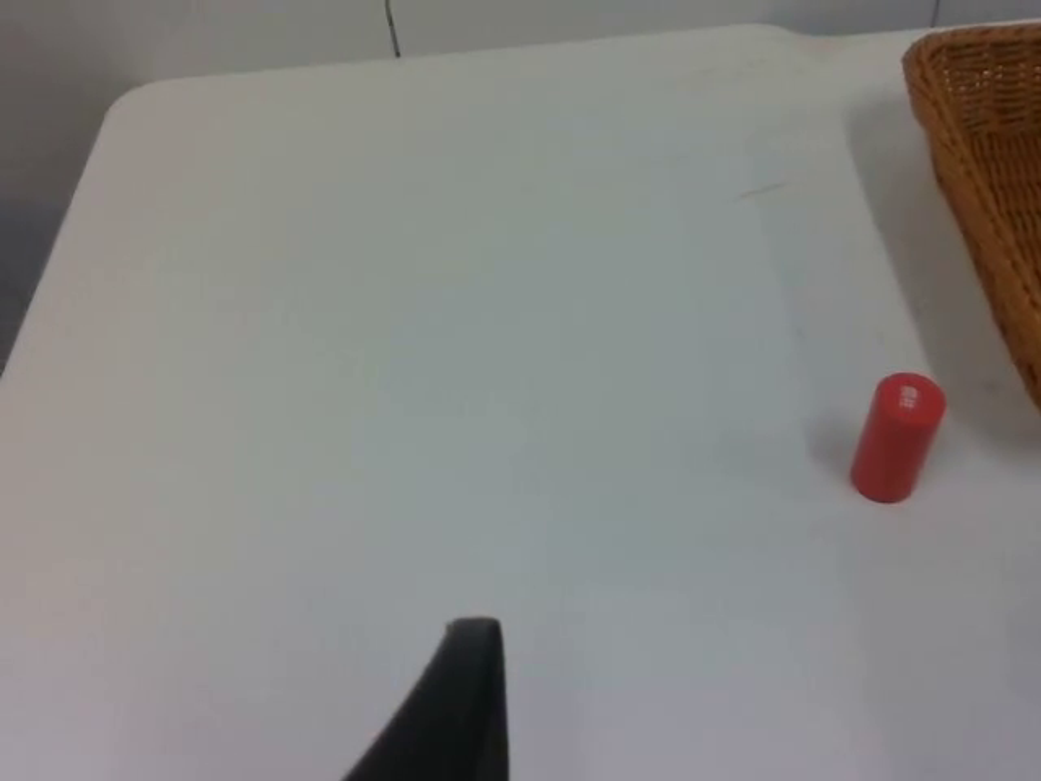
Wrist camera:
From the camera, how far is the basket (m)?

0.614 m.

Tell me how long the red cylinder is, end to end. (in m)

0.063 m.

